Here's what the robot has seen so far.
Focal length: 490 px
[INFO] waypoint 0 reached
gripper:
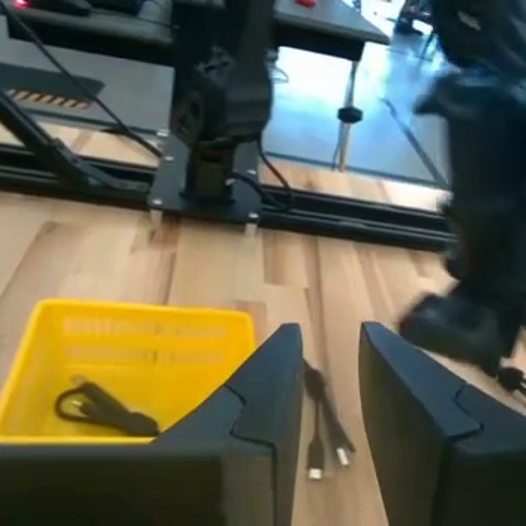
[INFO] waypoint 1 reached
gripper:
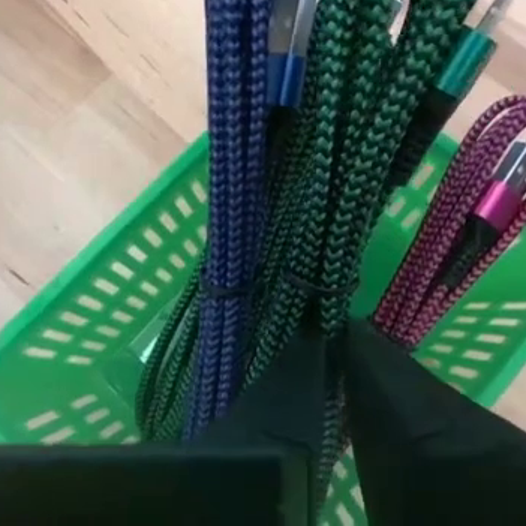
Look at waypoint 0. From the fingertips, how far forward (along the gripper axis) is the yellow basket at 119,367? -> Something like 22.4 centimeters.
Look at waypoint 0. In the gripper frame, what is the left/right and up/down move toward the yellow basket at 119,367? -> You'd go 14.1 centimeters left and 15.3 centimeters down.
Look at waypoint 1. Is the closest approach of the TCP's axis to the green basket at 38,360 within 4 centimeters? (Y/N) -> N
